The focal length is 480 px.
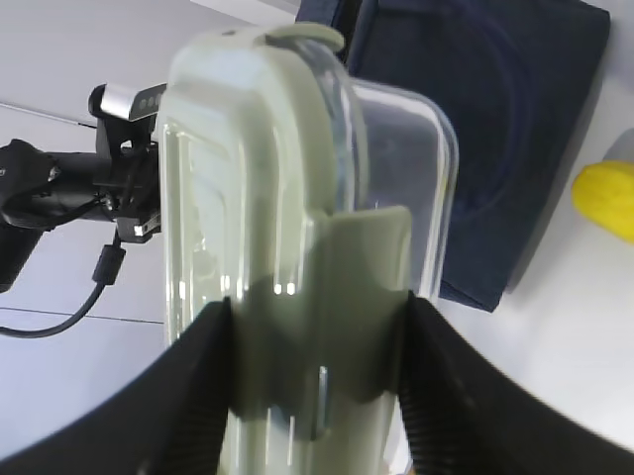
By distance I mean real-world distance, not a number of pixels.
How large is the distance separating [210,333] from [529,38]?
0.32 m

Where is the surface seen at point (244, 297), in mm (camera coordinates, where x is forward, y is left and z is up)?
(107, 16, -17)

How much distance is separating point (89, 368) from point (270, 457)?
3.878ft

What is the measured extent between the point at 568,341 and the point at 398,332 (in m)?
0.28

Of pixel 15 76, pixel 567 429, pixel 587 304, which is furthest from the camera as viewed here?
pixel 15 76

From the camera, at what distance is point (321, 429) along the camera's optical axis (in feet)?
0.34

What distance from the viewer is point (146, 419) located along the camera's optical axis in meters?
0.07

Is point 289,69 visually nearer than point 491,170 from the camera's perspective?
Yes

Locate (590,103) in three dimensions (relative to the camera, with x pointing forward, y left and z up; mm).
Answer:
(356, -197, 85)

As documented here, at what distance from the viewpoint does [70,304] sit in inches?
44.07

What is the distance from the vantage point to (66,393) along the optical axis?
1.12 meters

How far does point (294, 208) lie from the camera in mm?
97

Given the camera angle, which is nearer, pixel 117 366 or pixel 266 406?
pixel 266 406

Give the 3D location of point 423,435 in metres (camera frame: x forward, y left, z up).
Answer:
(0.092, -0.019, -0.041)

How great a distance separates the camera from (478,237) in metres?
0.36

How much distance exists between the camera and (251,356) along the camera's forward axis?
0.11m

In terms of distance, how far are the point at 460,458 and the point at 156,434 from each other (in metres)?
0.04

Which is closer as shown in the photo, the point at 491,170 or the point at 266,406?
the point at 266,406

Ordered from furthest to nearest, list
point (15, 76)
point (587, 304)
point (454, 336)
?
point (15, 76) > point (587, 304) > point (454, 336)

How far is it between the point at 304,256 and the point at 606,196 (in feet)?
0.85

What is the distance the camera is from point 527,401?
73 millimetres

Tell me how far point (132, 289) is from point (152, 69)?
51.8 centimetres

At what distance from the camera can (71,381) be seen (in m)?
1.12
